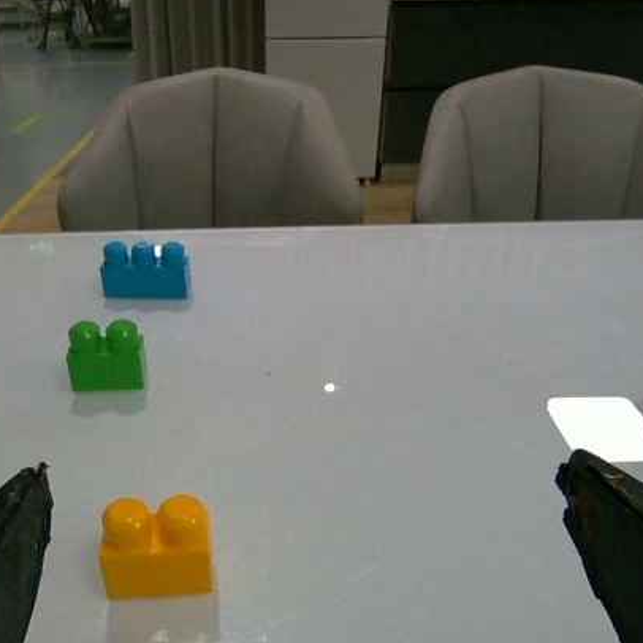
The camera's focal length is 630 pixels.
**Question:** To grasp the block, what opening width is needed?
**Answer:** Around 2.5 inches, I'd say.

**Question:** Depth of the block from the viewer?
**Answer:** Around 14.0 inches.

